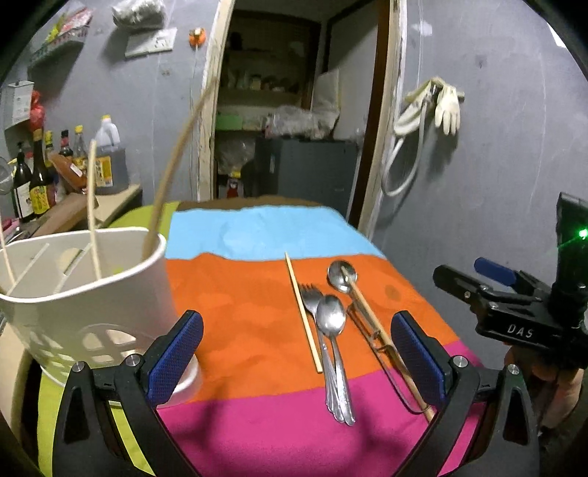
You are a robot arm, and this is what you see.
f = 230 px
Prompt: what depth is the spot at pixel (168,331) at
No need to be exact.
Response: ~0.1 m

Prompt: what depth is the spot at pixel (194,270) at
No need to be exact.
Response: ~0.3 m

Prompt: what depth is the spot at pixel (266,214) at
No need to be exact.
Response: ~0.4 m

Prompt: what depth is the spot at pixel (223,135) at
No need to be exact.
Response: ~1.7 m

Prompt: what depth is the spot at pixel (234,191) at
No need to be exact.
Response: ~1.7 m

Prompt: what depth is the spot at pixel (340,120) at
No need to be exact.
Response: ~1.4 m

